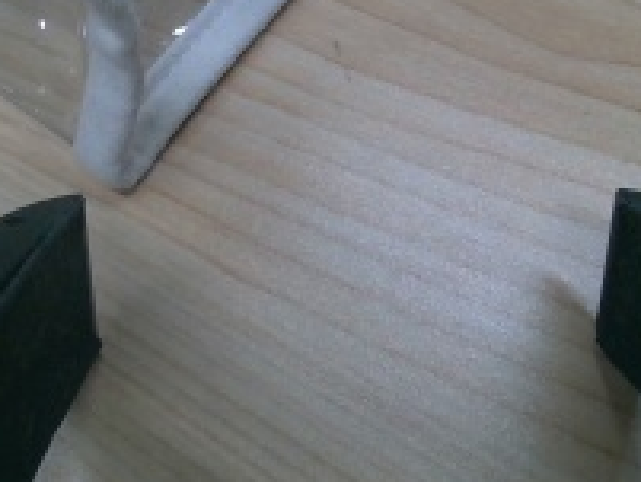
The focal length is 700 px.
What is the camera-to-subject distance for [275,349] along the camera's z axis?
104mm

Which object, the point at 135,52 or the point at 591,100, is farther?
the point at 591,100

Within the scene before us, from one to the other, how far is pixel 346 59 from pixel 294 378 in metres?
0.060

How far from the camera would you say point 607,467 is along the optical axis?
9.9cm

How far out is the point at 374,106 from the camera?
12.3 cm

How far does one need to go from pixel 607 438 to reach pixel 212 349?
0.057 m

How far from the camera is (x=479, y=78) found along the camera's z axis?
126mm

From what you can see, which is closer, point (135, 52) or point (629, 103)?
point (135, 52)

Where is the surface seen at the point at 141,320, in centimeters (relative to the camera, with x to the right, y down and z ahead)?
(-2.7, 1.2, 10.5)

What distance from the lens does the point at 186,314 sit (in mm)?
105

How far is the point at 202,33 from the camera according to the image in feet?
0.403

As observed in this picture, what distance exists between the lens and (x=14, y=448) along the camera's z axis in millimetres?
67

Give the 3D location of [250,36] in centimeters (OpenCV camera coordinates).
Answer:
(-1.3, -3.8, 12.5)

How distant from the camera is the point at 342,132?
0.395ft

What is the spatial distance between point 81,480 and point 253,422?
0.080ft

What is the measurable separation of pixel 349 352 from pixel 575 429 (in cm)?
3.3

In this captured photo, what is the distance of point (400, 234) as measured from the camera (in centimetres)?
11.3

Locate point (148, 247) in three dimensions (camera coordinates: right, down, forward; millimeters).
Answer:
(-28, 1, 110)

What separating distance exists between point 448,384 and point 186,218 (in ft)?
0.156

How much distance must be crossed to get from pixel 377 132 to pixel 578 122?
3.6 cm
